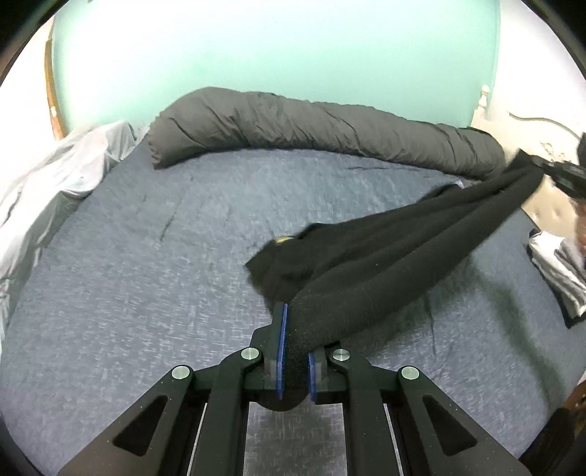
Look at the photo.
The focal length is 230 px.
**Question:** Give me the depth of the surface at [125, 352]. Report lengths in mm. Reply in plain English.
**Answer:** From the lens, the surface at [125, 352] is about 246 mm away.

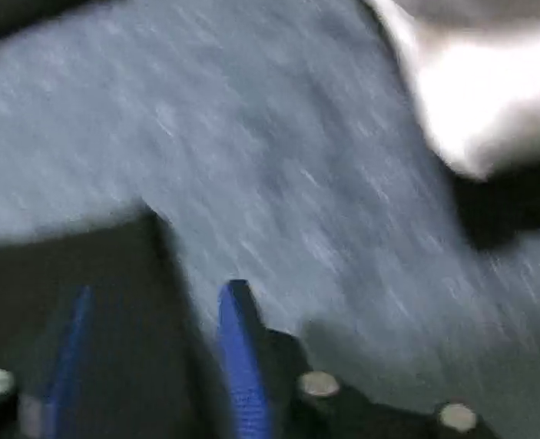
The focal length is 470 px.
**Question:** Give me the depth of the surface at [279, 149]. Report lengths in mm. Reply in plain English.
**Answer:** From the lens, the surface at [279, 149] is about 223 mm away.

